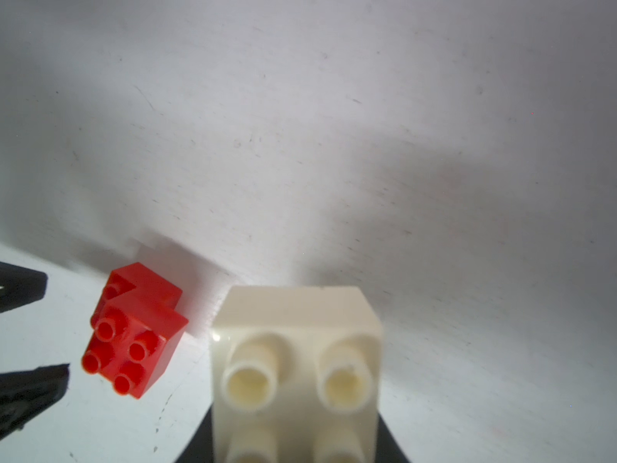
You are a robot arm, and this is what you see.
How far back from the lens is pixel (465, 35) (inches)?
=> Pixel (465, 35) sits about 5.1 inches away.
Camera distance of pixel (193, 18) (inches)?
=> Close to 5.0 inches.
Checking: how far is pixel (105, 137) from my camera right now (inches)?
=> The camera is 5.2 inches from pixel (105, 137).
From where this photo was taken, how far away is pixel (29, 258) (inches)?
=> 5.5 inches or so.
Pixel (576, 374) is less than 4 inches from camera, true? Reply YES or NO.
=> NO
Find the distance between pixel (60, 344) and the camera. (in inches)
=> Its depth is about 5.7 inches.
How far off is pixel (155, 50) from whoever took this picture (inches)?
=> It's 5.0 inches away.
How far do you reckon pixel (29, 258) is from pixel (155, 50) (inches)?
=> It's about 5.3 inches.
